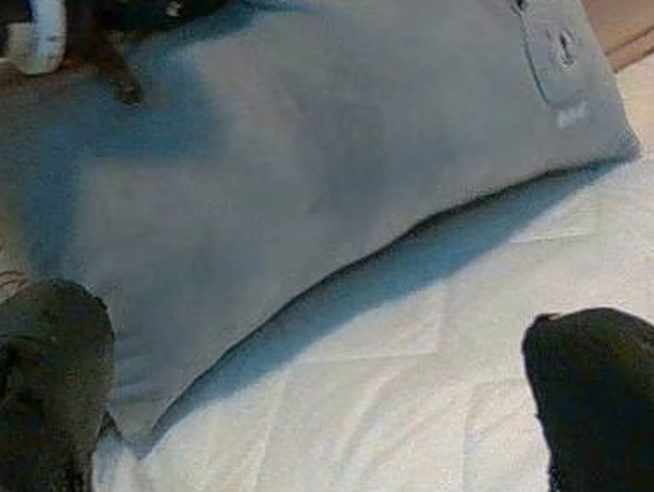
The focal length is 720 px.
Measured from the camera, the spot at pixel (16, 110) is 37.6cm away.
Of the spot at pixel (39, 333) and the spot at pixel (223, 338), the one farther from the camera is the spot at pixel (223, 338).
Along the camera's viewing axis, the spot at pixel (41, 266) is 39.0cm out.
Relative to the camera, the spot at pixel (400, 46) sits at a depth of 41.3cm.
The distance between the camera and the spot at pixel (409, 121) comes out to 42.1cm.
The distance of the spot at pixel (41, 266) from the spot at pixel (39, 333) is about 33.6cm.
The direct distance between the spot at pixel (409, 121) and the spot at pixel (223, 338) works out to 16.9cm.
